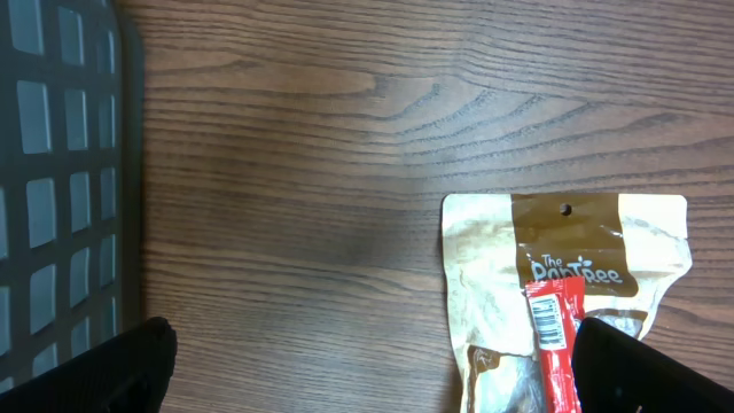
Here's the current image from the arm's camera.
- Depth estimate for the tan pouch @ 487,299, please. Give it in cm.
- 23.4 centimeters
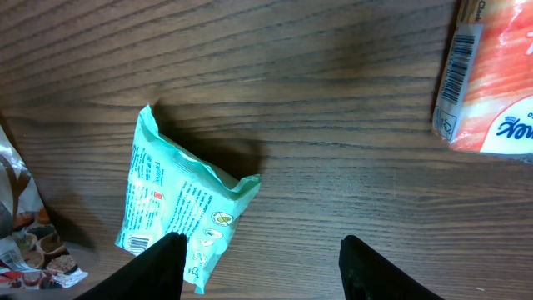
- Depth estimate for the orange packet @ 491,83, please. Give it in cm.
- 9.7 centimeters
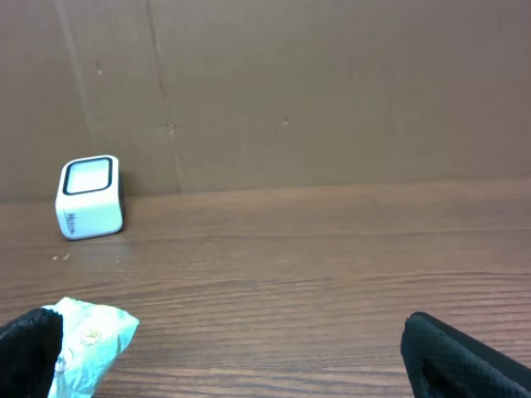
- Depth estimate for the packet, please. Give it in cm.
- 19.7 centimeters
